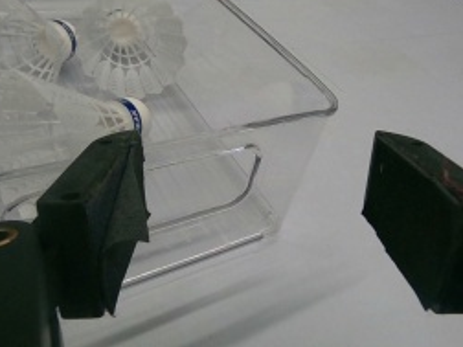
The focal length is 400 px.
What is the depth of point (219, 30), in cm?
21.7
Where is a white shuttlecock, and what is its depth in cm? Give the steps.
Location: (129, 28)
Opposite edges: (80, 39), (184, 48)
Size in the image = √((184 - 80)² + (48 - 39)²) = 104 px
True size ≈ 6.9 cm
Depth = focal length × true size / size in the image = 400 × 6.9 / 104 = 26.5 cm
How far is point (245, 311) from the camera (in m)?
0.17
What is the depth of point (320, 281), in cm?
18.8
